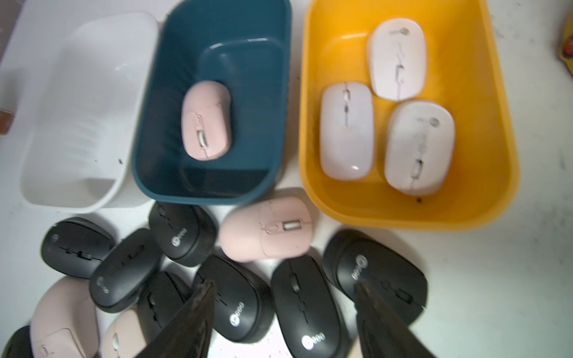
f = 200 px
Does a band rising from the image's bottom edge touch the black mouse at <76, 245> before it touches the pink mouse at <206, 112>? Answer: yes
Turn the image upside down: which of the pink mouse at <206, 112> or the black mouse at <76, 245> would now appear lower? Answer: the pink mouse
